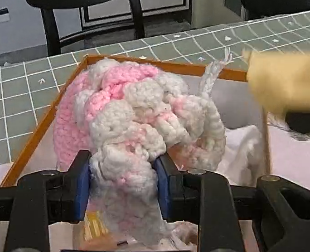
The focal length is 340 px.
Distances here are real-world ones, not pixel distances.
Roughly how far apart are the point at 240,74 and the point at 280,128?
12.7 cm

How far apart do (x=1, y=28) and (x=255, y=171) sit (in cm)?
185.4

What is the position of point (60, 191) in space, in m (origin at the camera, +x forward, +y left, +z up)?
(0.101, 0.029, -0.021)

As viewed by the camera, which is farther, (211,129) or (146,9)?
(146,9)

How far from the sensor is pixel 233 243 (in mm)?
70

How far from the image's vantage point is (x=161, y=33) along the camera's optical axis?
2118 millimetres

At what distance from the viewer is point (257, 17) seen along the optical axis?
0.832 metres

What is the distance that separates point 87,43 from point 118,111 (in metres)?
2.018

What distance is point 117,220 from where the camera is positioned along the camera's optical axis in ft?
0.439

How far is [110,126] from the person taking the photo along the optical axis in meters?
0.131

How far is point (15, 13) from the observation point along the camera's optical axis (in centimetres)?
172.7

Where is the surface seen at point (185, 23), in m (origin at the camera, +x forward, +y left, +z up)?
(2.250, -0.217, 0.699)

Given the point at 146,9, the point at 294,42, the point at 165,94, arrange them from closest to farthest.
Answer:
the point at 165,94
the point at 294,42
the point at 146,9

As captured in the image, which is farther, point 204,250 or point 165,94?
point 165,94

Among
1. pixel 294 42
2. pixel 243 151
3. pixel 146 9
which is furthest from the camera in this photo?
pixel 146 9

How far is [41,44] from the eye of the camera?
1.909 m

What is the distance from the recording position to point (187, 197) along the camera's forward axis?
101 millimetres

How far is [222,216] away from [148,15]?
221.2 cm

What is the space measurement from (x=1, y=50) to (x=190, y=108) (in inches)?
78.01

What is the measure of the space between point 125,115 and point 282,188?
2.63 inches

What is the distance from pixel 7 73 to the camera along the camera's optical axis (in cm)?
53.8

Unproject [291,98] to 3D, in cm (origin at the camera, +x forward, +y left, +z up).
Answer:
(14.9, -6.4, 1.1)
